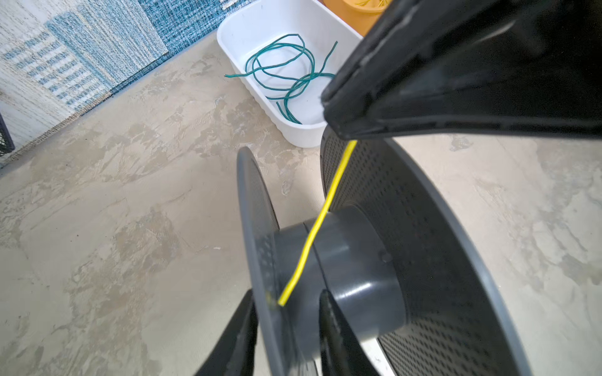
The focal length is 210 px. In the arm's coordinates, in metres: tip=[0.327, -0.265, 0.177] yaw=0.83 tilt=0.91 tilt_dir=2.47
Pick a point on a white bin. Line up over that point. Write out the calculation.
White bin: pixel (266, 20)
Where the gripper would land: (300, 293)
Error right in the image ≈ -0.041 m
Error up in the image ≈ 0.395 m
Image right, in the arm's axes = (cos(yaw), sin(yaw)) = (cos(0.83), sin(0.83)) = (0.675, 0.738)
Image up, in the arm's axes = (-sin(yaw), cos(yaw)) = (-0.738, 0.675)
Move = error right × image right + error up × image up = -0.041 × (0.675, 0.738) + 0.395 × (-0.738, 0.675) = (-0.319, 0.236) m
Goal = tip + move = (0.327, -0.265) + (-0.319, 0.236) = (0.008, -0.029) m
Distance to move = √((-0.319)² + 0.236²) = 0.397 m
Lined up to begin with (within 0.02 m)? 0.397 ≥ 0.02, so no
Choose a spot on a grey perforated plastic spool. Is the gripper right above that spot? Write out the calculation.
Grey perforated plastic spool: pixel (458, 337)
Where the gripper would land: (300, 293)
Error right in the image ≈ 0.063 m
Error up in the image ≈ -0.010 m
Image right, in the arm's axes = (cos(yaw), sin(yaw)) = (cos(0.83), sin(0.83)) = (0.675, 0.738)
Image up, in the arm's axes = (-sin(yaw), cos(yaw)) = (-0.738, 0.675)
Move = error right × image right + error up × image up = 0.063 × (0.675, 0.738) + (-0.010) × (-0.738, 0.675) = (0.050, 0.040) m
Goal = tip + move = (0.327, -0.265) + (0.050, 0.040) = (0.377, -0.225) m
Distance to move = √(0.050² + 0.040²) = 0.064 m
Lined up (within 0.02 m)? 0.064 ≥ 0.02, so no
